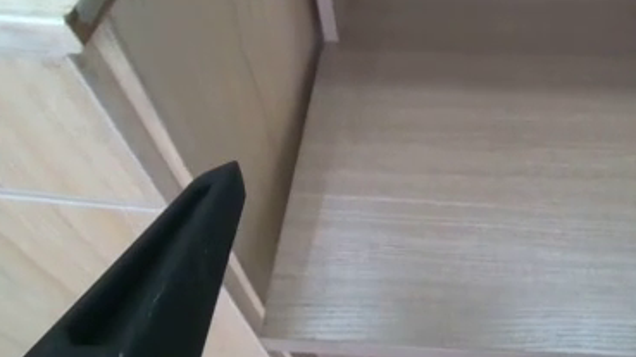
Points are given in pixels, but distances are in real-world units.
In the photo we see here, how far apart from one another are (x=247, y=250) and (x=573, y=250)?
10.01 inches

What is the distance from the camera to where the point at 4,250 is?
46.8cm

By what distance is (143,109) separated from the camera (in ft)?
1.026

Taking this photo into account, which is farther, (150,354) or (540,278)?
(540,278)

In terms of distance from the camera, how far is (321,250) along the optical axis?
455 millimetres

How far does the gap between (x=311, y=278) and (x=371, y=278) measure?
4.6 centimetres

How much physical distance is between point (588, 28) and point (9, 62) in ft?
1.675

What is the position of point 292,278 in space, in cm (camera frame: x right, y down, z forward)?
(-2.0, 7.7, 44.5)

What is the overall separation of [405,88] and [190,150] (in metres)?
0.253

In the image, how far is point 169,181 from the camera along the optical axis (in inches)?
13.95

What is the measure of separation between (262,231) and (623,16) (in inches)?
16.92

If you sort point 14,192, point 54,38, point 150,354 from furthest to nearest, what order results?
point 14,192, point 54,38, point 150,354

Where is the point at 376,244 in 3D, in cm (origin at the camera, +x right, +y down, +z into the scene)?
(4.5, 5.2, 45.1)

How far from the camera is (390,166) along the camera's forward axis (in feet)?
1.616

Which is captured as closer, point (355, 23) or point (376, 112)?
point (376, 112)

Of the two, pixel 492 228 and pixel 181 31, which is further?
pixel 492 228

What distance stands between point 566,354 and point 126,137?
0.313 meters

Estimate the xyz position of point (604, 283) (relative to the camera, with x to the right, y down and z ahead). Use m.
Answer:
(0.213, 0.079, 0.405)

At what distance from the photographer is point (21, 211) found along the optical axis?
404 millimetres

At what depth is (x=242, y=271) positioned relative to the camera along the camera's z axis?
0.455 m

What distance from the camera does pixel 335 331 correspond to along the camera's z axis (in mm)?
415

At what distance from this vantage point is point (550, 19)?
578mm

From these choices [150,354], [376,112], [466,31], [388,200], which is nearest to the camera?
[150,354]
